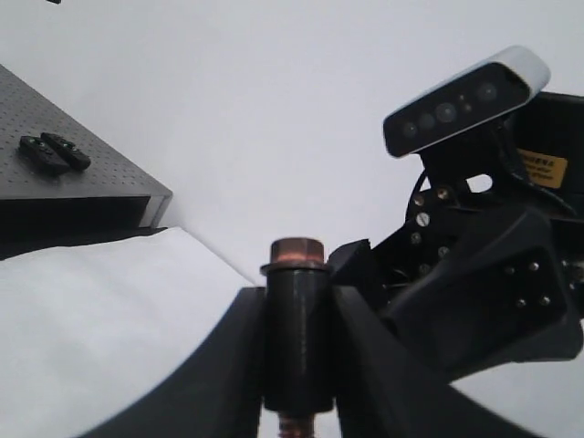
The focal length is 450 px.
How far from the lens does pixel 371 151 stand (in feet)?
2.484

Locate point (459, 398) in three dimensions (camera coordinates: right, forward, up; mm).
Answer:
(25, 69, -30)

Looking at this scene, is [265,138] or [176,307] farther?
[265,138]

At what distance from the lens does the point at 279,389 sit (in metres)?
0.102

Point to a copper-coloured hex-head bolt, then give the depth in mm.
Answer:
[297, 252], 114 mm

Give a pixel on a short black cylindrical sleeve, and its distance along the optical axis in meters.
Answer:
[297, 357], 0.103 meters

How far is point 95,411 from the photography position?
0.441 metres

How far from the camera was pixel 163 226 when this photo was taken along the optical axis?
3.071 feet

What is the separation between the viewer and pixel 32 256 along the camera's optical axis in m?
0.600

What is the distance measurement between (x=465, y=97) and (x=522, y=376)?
623mm

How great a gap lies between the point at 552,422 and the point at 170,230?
706mm

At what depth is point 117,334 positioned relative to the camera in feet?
1.812

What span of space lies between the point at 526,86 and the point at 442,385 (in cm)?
14.1

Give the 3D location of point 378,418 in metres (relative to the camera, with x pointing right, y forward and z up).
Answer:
(0.012, 0.064, -0.031)

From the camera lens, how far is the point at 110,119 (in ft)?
3.200

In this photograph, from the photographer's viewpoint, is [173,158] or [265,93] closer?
[265,93]

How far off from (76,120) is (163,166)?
25.7cm

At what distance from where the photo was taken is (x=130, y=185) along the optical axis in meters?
0.846

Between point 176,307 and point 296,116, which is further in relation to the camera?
point 296,116
